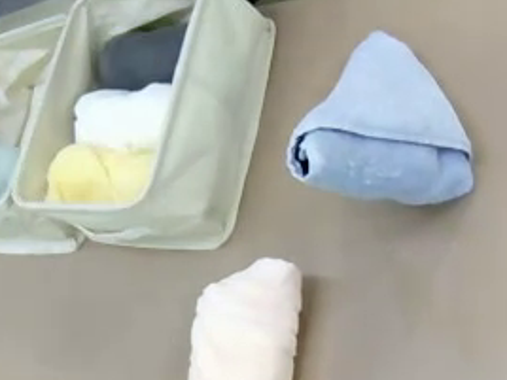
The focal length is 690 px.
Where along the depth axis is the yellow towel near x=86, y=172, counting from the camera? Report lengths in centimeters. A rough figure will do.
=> 75 centimeters.
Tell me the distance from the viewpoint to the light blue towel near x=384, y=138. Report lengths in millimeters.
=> 509 millimeters.
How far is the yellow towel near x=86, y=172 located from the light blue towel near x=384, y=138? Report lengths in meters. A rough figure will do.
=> 0.37 meters.
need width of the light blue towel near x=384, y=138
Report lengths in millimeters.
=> 140 millimeters.
